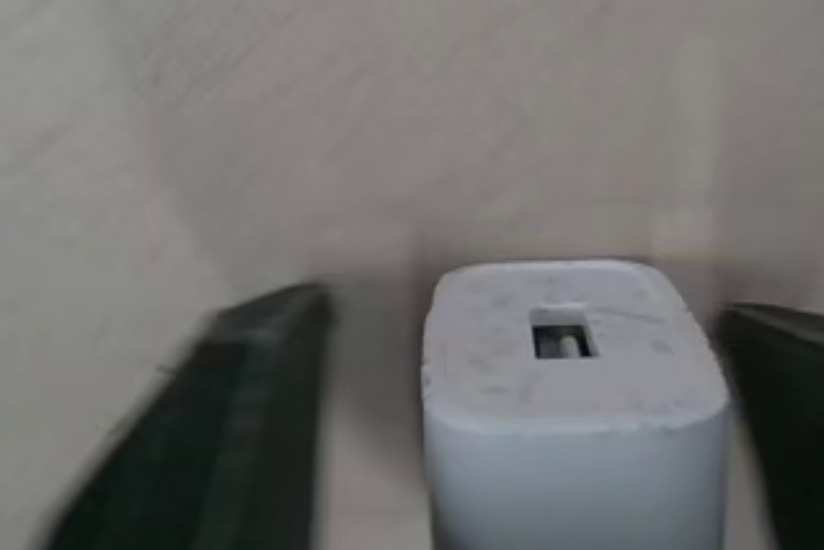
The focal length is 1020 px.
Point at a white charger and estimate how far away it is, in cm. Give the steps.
Position in the image: (577, 393)
Endpoints: (435, 539), (721, 539)
Apparent size = 721 - 435 = 286 px
Real size ~ 2.3 cm
Distance from the camera = focal length * real size / apparent size = 1020 * 2.3 / 286 = 8.2 cm
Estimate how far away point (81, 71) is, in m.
0.100
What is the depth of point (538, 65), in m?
0.099
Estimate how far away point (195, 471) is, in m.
0.070
